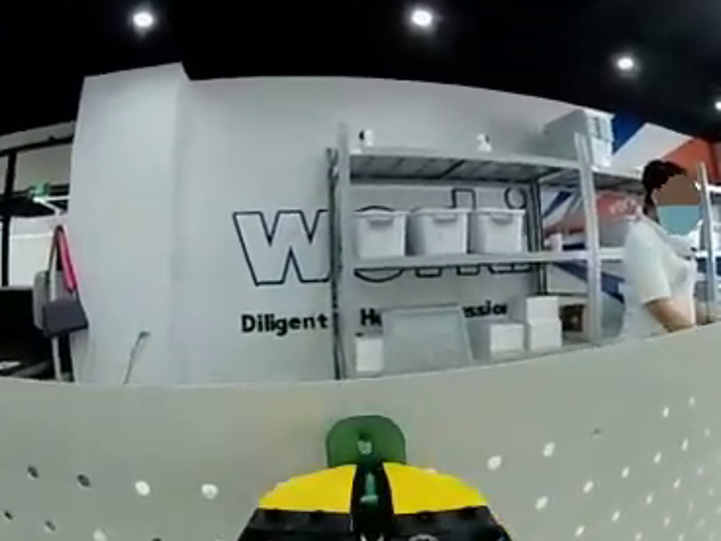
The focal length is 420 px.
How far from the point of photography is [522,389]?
0.141 metres

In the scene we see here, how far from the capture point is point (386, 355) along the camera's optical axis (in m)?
2.079

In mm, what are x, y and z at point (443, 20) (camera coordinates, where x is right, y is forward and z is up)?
(545, 2337, 1644)

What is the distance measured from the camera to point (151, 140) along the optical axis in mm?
2169

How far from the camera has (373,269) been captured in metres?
2.624

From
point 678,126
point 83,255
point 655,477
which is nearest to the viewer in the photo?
point 655,477

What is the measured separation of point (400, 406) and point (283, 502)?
0.059m

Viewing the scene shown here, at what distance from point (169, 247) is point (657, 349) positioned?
2381mm

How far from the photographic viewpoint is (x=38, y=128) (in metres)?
2.700

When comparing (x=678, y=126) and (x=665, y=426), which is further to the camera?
(x=678, y=126)

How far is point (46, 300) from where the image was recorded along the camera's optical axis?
1843 millimetres

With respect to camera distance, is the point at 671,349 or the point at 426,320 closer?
the point at 671,349

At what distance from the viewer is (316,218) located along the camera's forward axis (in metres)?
2.575

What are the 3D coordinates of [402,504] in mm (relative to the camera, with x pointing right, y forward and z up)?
(9, 79, -51)

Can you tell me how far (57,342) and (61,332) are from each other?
0.216m

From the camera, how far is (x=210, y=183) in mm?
2465

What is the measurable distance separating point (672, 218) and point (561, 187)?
5.717 ft
